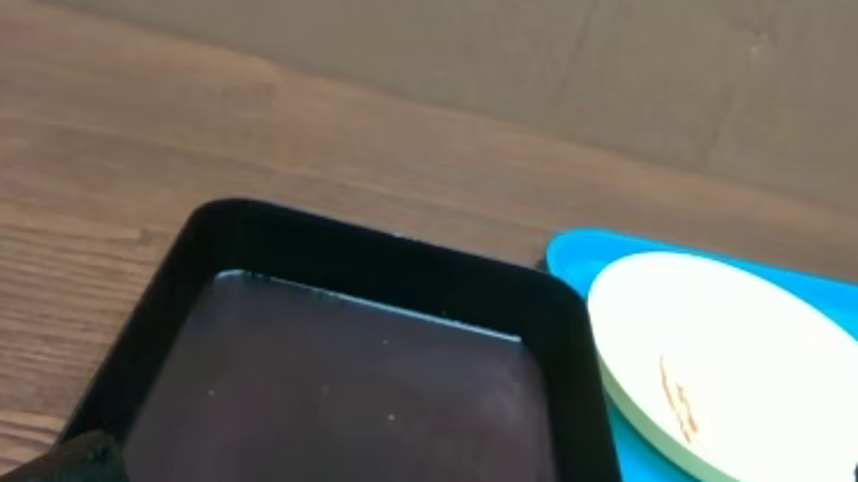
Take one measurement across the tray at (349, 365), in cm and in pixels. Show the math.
True size ≈ 19.7 cm
Edges: (77, 411), (603, 411)
Size in pixels = 603 - 77 = 526 px
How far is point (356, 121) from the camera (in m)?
0.55
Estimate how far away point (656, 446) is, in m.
0.34
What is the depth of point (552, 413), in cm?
34.6
